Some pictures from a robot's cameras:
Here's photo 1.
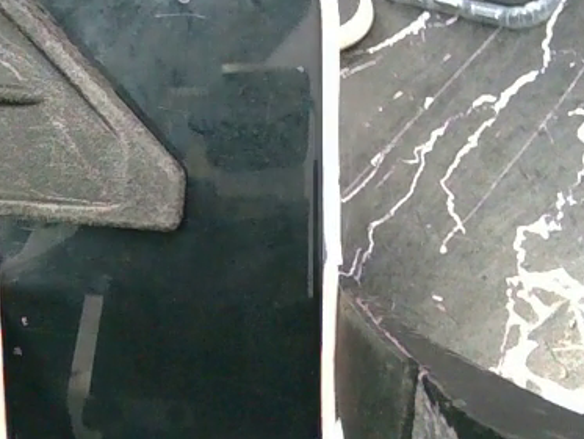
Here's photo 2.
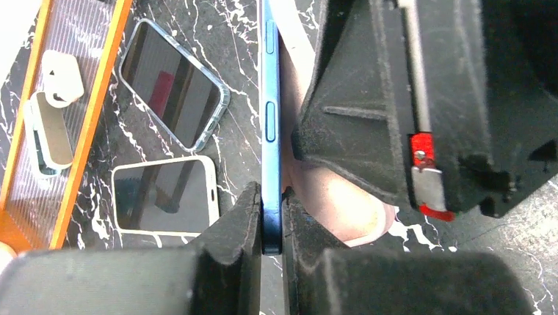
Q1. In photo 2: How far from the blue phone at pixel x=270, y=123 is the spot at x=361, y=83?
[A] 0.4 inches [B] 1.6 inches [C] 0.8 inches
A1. B

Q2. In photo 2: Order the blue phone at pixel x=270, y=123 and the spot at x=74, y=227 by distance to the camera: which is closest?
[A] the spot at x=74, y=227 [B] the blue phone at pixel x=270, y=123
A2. B

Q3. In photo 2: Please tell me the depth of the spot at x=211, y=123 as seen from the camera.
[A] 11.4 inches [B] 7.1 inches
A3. A

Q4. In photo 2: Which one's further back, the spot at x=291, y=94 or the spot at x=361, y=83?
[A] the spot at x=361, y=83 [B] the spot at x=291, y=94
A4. B

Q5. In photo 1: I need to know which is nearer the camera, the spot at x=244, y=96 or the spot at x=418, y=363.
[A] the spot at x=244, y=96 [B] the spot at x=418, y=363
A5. B

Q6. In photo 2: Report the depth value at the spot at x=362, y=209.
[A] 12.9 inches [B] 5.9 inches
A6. B

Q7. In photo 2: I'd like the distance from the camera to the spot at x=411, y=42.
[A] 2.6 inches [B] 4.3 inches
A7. A

